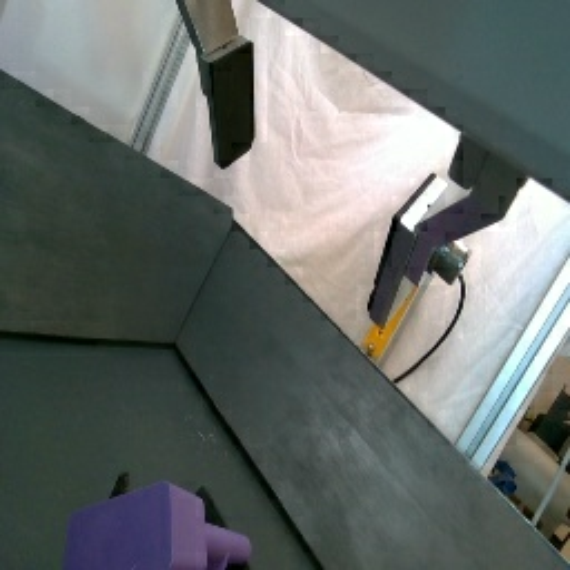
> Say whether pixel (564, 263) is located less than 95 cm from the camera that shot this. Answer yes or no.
Yes.
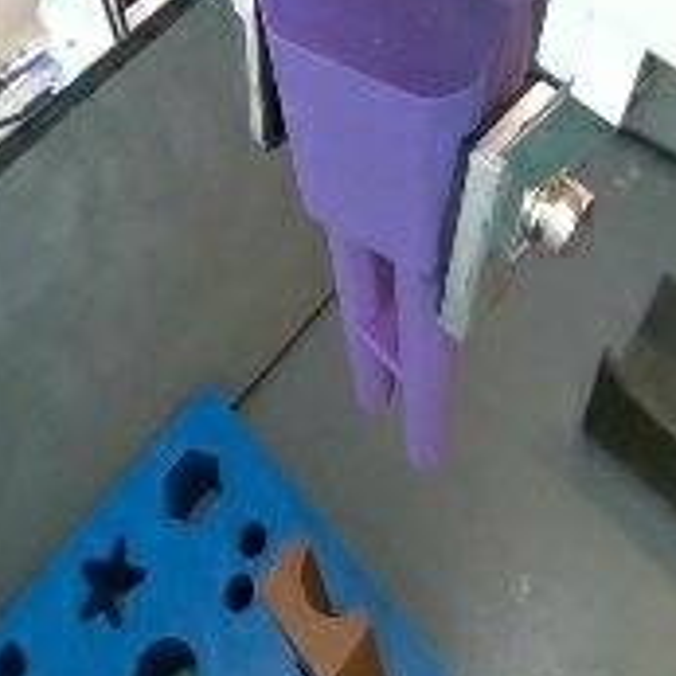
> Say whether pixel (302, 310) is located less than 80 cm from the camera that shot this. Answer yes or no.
Yes.
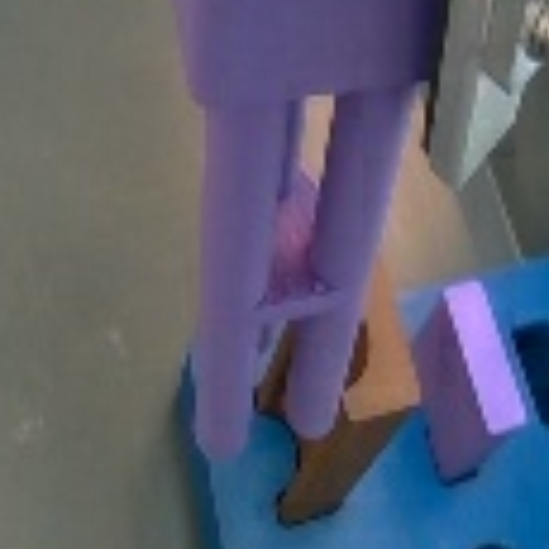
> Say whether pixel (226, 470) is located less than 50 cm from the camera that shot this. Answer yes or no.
Yes.
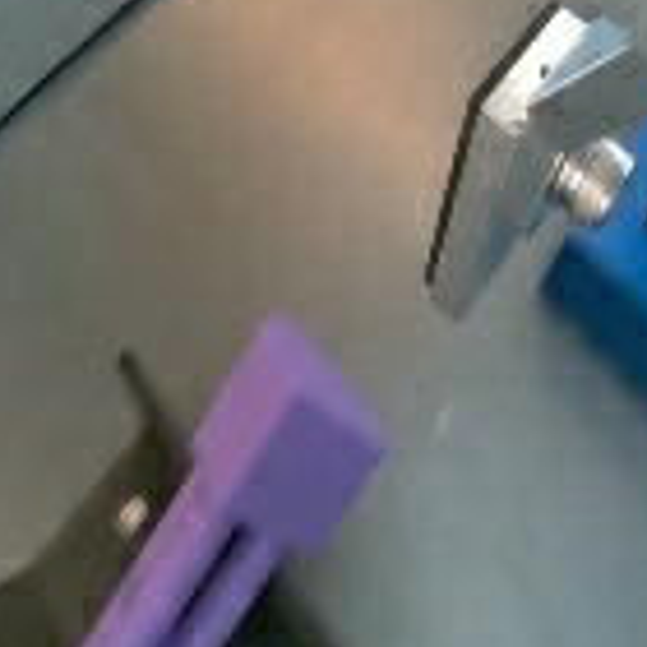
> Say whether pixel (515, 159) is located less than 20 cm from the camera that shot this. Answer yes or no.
Yes.
